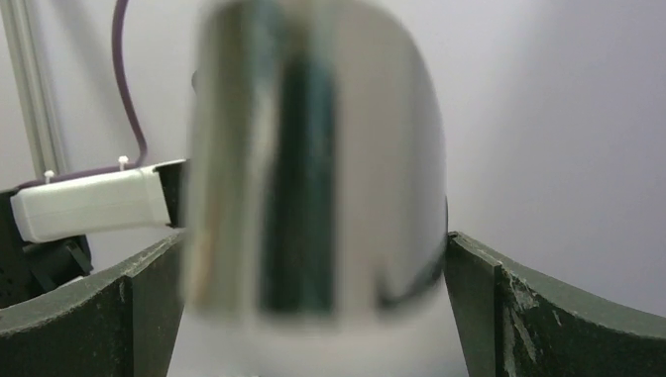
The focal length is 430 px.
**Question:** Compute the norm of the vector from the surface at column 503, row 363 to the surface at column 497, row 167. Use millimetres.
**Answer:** About 643 millimetres.

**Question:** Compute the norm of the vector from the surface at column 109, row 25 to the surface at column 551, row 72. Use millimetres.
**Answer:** About 702 millimetres.

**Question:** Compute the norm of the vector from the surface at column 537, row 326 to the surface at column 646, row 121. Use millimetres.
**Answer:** About 754 millimetres.

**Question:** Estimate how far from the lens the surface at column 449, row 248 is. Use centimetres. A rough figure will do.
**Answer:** It's about 14 centimetres away.

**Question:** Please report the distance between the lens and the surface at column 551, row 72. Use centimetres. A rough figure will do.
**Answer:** 67 centimetres or so.

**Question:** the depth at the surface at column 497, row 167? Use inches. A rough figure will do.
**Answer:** That's 28 inches.

